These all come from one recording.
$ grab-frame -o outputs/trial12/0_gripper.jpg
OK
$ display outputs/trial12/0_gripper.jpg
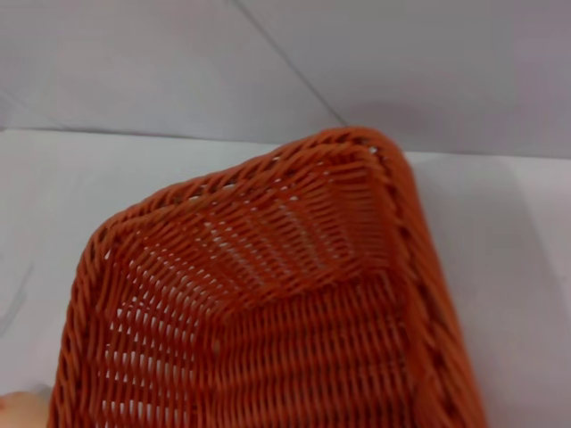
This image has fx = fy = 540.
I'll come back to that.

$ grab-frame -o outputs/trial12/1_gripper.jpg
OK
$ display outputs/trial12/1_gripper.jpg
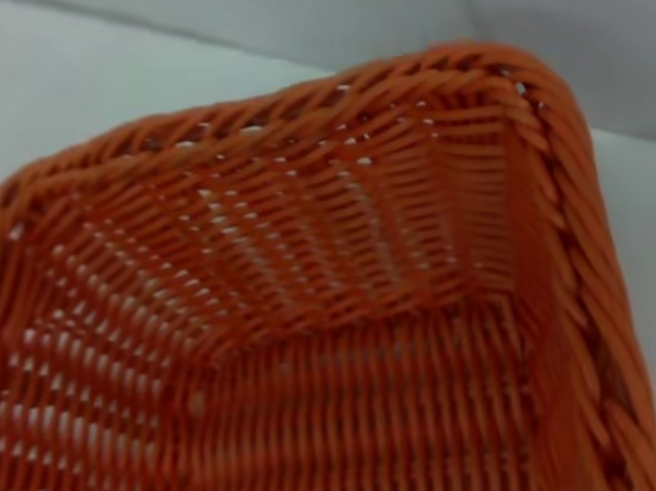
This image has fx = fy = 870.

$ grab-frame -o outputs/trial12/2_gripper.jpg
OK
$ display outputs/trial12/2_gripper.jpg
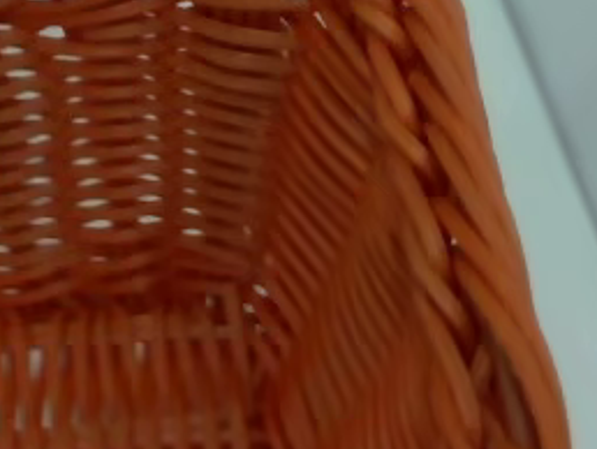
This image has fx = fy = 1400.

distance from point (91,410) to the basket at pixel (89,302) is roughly 3.3 cm
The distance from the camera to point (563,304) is 46.8 cm.
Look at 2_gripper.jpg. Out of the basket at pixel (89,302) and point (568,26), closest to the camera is the basket at pixel (89,302).
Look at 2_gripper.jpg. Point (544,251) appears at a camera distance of 48.2 cm.
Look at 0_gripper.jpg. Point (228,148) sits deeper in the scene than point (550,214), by 13.8 cm.
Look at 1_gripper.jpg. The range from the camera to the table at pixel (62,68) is 50.1 cm.
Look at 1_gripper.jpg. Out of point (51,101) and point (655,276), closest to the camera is point (655,276).
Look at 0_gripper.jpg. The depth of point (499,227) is 32.4 cm.
